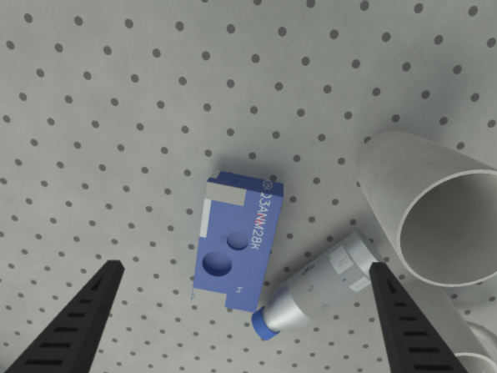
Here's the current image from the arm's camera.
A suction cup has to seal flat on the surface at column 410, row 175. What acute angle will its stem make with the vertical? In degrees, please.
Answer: 89
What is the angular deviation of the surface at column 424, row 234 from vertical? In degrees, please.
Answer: 2
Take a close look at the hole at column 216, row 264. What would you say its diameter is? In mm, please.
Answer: 27
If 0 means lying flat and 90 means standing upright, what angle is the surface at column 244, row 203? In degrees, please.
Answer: 0
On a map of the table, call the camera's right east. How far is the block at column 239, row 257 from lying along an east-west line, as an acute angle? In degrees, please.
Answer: 80
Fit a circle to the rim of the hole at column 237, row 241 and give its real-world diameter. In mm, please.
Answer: 19
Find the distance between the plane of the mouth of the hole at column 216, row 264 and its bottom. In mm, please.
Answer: 10
